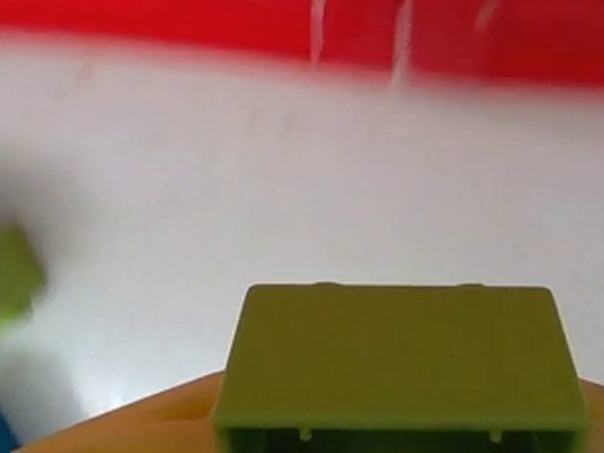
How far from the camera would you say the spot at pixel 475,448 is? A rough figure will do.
3 inches
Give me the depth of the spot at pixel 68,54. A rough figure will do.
8 inches
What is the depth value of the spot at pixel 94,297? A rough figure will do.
8 inches
